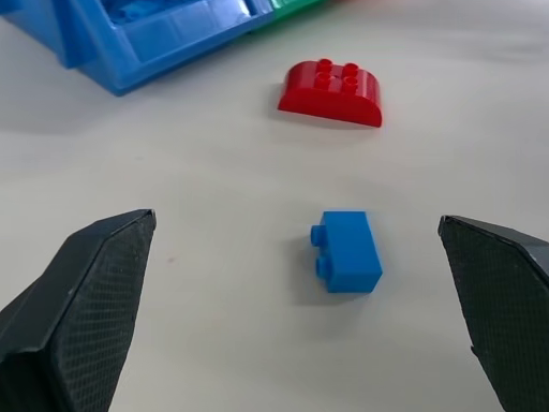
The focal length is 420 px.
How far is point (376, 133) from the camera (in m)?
0.246
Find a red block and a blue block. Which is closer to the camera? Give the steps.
Red block: at (322, 88), depth ≈ 24.3 cm
Blue block: at (347, 263), depth ≈ 16.5 cm
Comparison: 16.5 < 24.3
Answer: blue block
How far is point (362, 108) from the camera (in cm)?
24.5
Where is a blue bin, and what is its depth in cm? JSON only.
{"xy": [125, 11], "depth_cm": 24.6}
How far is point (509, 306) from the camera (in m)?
0.074
